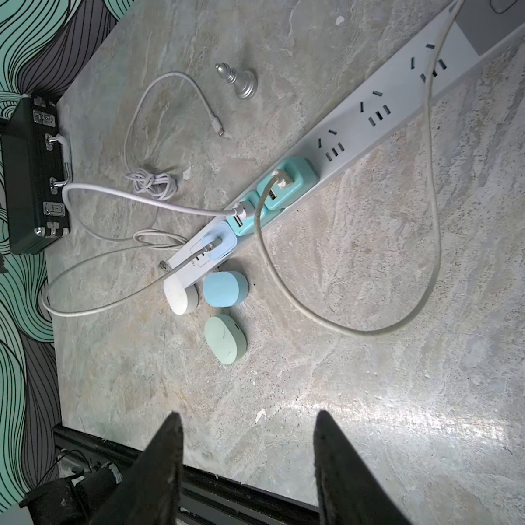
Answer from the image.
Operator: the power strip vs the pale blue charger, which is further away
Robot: The pale blue charger
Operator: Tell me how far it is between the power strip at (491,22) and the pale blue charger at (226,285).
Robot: 30.1 centimetres
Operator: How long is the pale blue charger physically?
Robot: 5.9 centimetres
